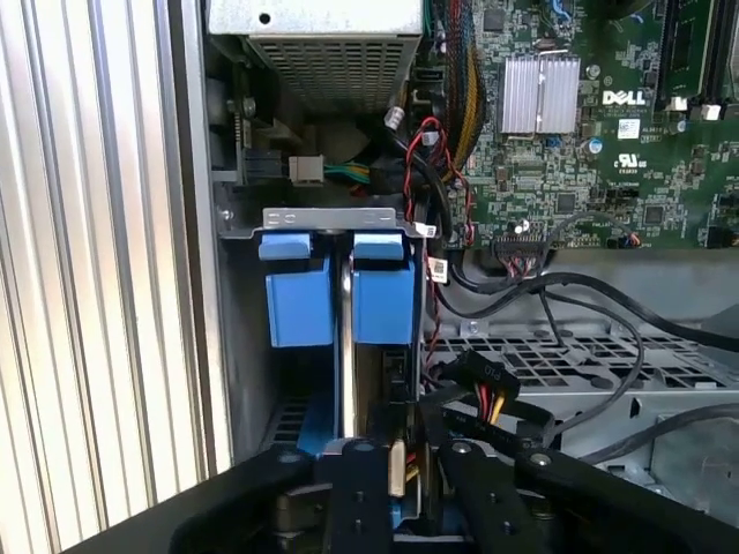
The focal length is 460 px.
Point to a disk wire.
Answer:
[479,398]

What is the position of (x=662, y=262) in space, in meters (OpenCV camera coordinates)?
(0.198, -0.014, 0.308)

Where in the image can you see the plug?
[397,469]

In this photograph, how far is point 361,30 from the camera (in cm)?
13.2

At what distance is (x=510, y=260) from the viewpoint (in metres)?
0.29

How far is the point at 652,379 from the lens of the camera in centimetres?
24.2

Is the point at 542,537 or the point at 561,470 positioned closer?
the point at 542,537

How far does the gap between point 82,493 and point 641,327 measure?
1.413ft

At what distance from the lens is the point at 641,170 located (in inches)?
11.16

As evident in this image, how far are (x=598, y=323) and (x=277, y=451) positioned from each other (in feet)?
0.90

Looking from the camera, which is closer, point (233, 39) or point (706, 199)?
point (233, 39)

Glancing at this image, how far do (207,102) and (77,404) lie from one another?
29.4 cm

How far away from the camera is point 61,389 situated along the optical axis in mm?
331

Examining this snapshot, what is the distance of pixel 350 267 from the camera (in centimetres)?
16.3

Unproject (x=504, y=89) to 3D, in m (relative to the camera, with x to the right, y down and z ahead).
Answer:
(0.079, -0.115, 0.269)

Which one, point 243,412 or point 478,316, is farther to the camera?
point 478,316

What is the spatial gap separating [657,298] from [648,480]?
13.5cm

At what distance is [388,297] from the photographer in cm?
15.7

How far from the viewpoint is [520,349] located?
0.29 m
